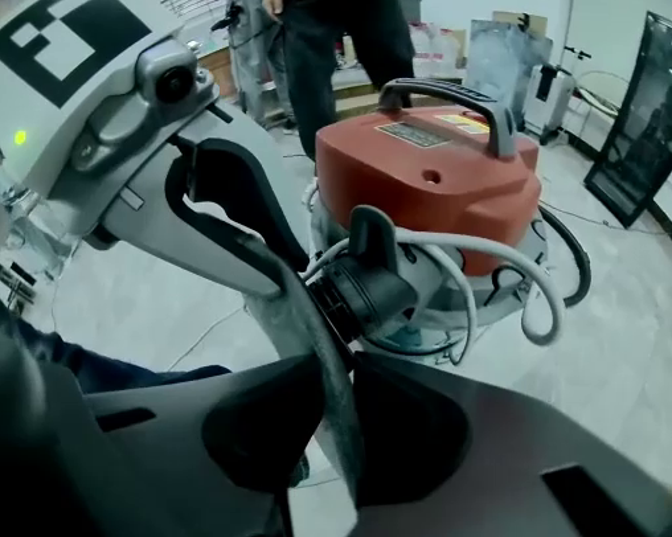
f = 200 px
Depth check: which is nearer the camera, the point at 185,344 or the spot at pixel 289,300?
spot at pixel 289,300
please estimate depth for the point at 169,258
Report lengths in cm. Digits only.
8.1
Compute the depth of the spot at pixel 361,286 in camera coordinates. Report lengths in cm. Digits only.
12.4
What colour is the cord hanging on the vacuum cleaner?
Light grey or white
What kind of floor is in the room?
The room has a pale, smooth floor that looks like tile.
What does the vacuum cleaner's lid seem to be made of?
Hard plastic
